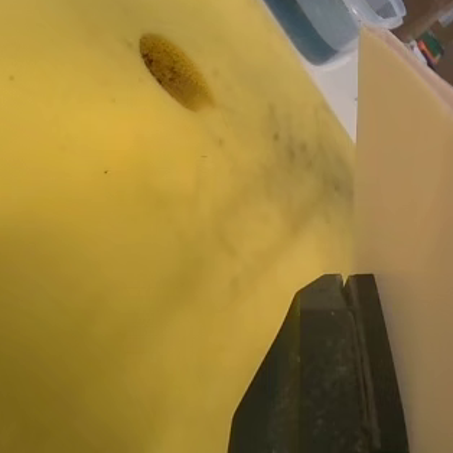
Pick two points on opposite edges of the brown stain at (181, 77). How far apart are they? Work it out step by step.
True size: about 3.9 cm
Edge pixels: (142, 38), (208, 105)
Size in pixels = sqrt((208 - 142)^2 + (105 - 38)^2) = 94 px
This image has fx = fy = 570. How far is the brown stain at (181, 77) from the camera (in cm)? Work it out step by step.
Depth = focal length * true size / size in pixels = 570 * 3.9 / 94 = 23.6 cm
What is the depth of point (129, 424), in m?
0.156
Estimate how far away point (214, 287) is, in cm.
21.0
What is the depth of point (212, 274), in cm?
21.2
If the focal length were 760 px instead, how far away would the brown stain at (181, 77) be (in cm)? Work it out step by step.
Depth = focal length * true size / size in pixels = 760 * 3.9 / 94 = 31.5 cm
